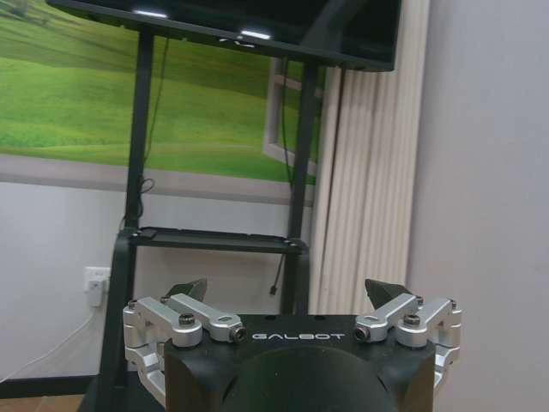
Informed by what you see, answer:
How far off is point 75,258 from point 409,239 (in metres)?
1.172

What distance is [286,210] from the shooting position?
1259mm

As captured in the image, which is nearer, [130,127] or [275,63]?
[130,127]

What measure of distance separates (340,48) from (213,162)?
549mm

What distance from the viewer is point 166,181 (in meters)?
1.142

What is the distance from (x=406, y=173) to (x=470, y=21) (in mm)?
522

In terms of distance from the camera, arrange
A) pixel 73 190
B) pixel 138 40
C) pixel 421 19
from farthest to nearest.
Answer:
pixel 421 19, pixel 73 190, pixel 138 40

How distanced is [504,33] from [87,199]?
4.452 feet

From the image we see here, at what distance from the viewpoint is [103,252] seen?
3.638 feet

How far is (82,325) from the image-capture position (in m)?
1.110

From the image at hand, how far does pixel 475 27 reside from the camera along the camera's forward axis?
1.046 m

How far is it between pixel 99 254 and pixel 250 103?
727 mm

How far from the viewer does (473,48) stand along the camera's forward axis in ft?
3.447

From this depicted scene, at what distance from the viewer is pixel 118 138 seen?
1.091m

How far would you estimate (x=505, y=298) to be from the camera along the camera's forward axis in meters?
0.888

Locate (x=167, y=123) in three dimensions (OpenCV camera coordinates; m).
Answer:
(-0.347, -0.289, 1.126)

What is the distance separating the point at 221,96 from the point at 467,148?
2.693ft

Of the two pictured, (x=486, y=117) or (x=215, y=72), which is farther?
(x=215, y=72)

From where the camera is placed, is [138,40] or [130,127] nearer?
[138,40]

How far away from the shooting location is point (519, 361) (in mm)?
843

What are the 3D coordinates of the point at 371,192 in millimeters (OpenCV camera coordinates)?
(355, -58, 1179)

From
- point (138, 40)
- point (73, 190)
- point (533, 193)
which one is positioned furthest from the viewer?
point (73, 190)

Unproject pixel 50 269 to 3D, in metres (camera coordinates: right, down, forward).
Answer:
(-0.712, 0.196, 1.073)
